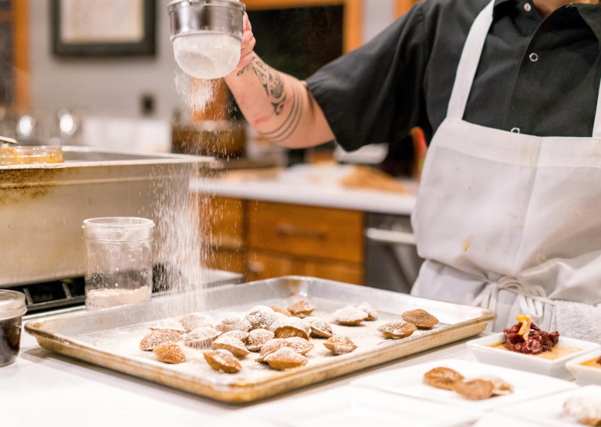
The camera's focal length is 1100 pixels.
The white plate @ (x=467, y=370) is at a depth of 1.17 metres.
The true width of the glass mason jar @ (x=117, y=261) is 0.09 metres.
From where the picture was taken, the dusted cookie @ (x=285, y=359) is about 1.17 metres away.
